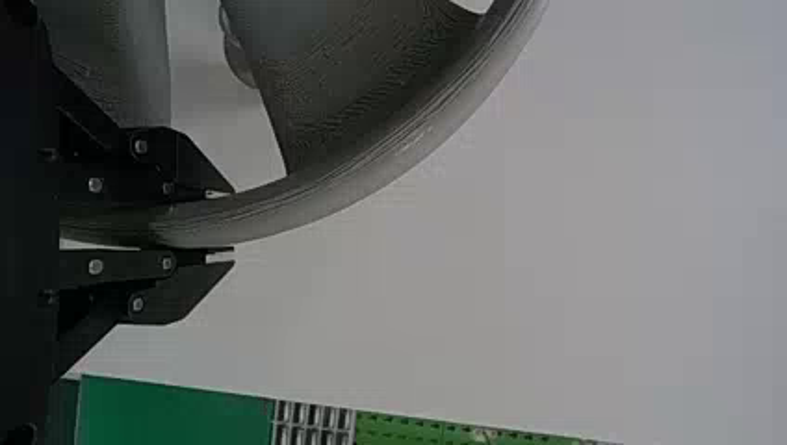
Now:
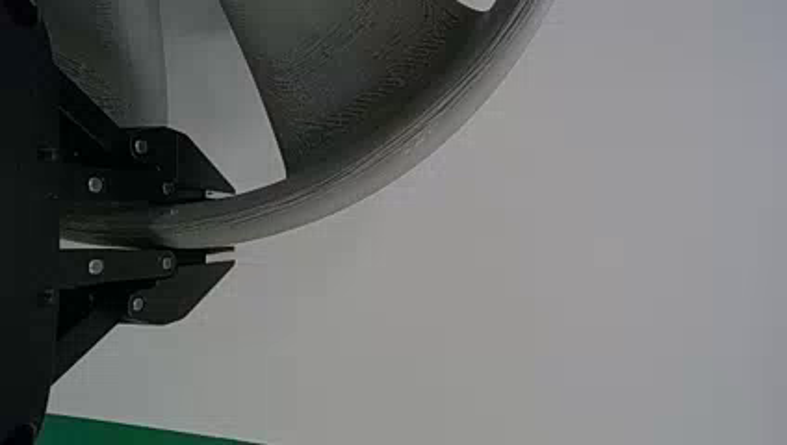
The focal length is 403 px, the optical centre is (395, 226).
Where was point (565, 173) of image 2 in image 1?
[504, 205]
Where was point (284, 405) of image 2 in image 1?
[307, 372]
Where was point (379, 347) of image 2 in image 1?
[375, 329]
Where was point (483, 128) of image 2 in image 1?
[447, 174]
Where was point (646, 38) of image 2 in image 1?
[559, 111]
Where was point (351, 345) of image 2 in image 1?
[355, 328]
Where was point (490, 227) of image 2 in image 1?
[453, 243]
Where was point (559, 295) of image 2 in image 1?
[502, 291]
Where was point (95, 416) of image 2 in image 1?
[169, 382]
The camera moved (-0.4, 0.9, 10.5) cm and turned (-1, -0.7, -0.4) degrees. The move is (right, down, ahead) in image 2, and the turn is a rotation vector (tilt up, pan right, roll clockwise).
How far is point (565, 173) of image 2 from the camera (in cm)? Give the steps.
In image 1: (504, 205)
Lens distortion: small
Without the rotation = (504, 205) rotated by (1, 0.7, 0.4) degrees = (510, 199)
Shift in x = 510 - 565 = -55 px
Pixels from centre = 510 - 395 = 115 px
Depth = (focal length × move right - pixels from centre × move ahead) / shift = (403 × (-0.4) - 115 × 10.5) / (-55) = (-161.2 - 1207.5) / (-55) = -1368.7 / (-55) = 24.9 cm
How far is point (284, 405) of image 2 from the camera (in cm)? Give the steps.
In image 1: (307, 372)
Lens distortion: small
Without the rotation = (307, 372) rotated by (1, 0.7, 0.4) degrees = (312, 363)
Shift in y = 363 - 405 = -42 px
Pixels from centre = 363 - 226 = 137 px
Depth = (focal length × move down - pixels from centre × move ahead) / shift = (403 × 0.9 - 137 × 10.5) / (-42) = (362.7 - 1438.5) / (-42) = -1075.8 / (-42) = 25.6 cm
